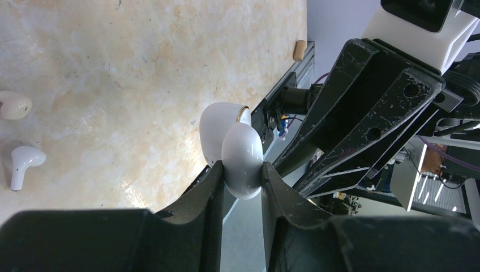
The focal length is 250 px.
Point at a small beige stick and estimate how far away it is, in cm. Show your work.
Position in the image: (300, 47)
Edge pixels: (297, 61), (302, 40)
Apparent span = √((302 − 297)² + (61 − 40)²) = 22 px
Actual span ≈ 5.9 cm
Depth = focal length × actual span ÷ apparent span = 250 × 5.9 ÷ 22 = 67.0 cm
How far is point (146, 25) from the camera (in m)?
0.241
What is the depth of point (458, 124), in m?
0.261
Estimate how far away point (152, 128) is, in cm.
26.9
